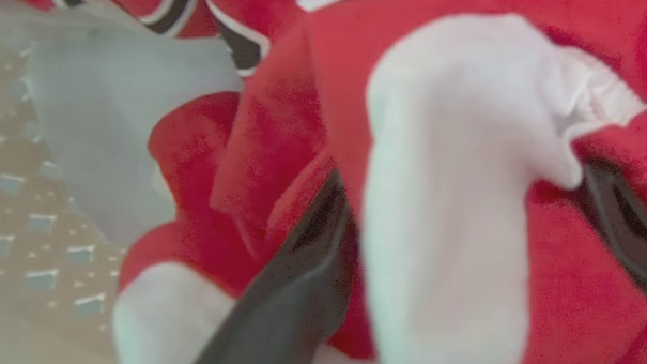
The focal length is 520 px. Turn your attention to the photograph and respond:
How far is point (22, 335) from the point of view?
0.408ft

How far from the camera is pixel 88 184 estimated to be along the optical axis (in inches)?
6.44

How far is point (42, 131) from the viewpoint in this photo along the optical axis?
0.163 m

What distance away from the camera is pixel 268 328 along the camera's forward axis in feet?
0.244

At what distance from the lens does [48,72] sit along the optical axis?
0.536ft

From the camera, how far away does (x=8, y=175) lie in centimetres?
15.0

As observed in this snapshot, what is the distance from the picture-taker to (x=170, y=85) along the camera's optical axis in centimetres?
16.3

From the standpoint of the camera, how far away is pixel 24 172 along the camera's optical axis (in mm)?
153

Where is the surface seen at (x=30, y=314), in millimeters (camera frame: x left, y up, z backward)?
(60, -27, -129)

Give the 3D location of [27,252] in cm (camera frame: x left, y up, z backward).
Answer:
(6.6, -1.6, -14.0)

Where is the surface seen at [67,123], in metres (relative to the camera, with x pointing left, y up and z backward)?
(0.070, 0.017, -0.166)

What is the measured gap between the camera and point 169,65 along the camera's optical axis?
0.162 metres
